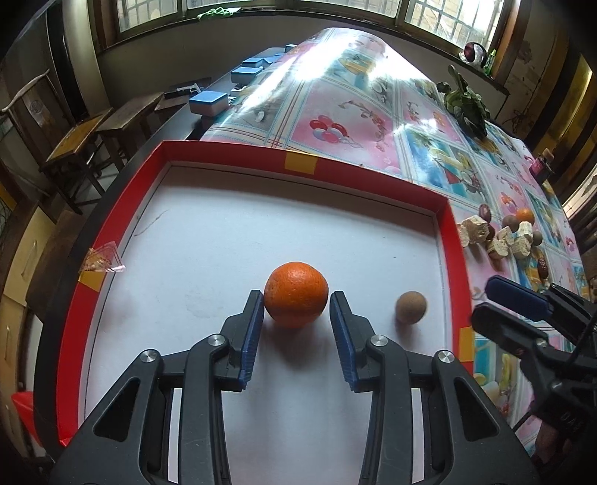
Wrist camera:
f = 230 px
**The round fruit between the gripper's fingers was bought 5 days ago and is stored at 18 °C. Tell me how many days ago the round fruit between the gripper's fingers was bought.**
It was bought 5 days ago.

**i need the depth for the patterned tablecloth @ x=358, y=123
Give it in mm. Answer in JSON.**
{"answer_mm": 252}

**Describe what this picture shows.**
A black gripper reaches toward an orange fruit in a shallow box with a small round brown object beside it, on a table with a colourful patterned cover.

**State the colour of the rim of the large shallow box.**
The rim is mainly red, with some yellow patches.

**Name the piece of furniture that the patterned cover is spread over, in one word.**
Table

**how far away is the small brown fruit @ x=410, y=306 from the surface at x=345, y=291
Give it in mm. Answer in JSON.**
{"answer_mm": 45}

